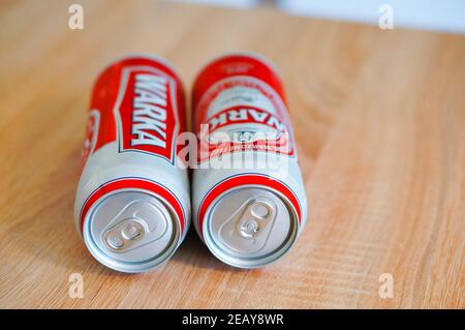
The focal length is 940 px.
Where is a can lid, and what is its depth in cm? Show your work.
Pixel: (131, 231)
Edge pixels: (84, 228), (179, 235)
Size in pixels = √((179 − 84)² + (235 − 228)²) = 95 px
Actual size ≈ 5.4 cm
Depth = focal length × actual size ÷ size in pixels = 940 × 5.4 ÷ 95 = 53.4 cm
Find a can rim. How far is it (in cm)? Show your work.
Pixel: (127, 264)
Edge pixels: (82, 235), (179, 243)
Size in pixels = √((179 − 82)² + (243 − 235)²) = 97 px
Actual size ≈ 5.6 cm
Depth = focal length × actual size ÷ size in pixels = 940 × 5.6 ÷ 97 = 54.3 cm
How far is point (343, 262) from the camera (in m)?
0.570
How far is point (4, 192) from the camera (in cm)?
61.4
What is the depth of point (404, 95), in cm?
73.6
